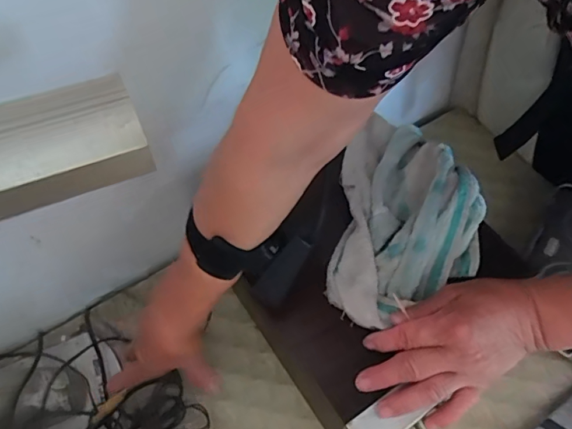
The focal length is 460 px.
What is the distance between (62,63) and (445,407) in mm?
392

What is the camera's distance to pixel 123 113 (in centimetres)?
21.3

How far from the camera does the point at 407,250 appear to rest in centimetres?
39.2

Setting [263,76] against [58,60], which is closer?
[263,76]

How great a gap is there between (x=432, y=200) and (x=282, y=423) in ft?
0.950

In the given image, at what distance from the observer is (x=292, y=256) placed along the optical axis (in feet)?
1.189

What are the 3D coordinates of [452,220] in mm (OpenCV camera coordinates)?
(147, 5, 404)

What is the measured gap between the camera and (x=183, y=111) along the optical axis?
0.430 metres

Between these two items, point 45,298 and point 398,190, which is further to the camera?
point 45,298

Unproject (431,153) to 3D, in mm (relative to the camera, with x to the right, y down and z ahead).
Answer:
(144, -60, 452)

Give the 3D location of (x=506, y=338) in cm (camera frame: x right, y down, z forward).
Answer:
(16.9, 9.5, 34.8)

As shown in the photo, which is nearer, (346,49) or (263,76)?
(346,49)

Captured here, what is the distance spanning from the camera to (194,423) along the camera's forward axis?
480 millimetres

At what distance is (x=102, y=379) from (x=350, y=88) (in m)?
0.438

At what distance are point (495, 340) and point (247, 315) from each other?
0.984 ft

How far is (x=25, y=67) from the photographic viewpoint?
322 millimetres

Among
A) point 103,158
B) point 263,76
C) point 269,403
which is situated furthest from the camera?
point 269,403

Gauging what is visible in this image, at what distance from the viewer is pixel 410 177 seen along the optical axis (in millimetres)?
434

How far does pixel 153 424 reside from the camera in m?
0.481

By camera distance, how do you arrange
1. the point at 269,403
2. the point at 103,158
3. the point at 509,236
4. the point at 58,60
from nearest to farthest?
the point at 103,158, the point at 58,60, the point at 269,403, the point at 509,236

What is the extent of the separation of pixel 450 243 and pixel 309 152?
181mm

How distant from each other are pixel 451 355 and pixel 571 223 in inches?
12.94

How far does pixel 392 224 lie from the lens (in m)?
0.411
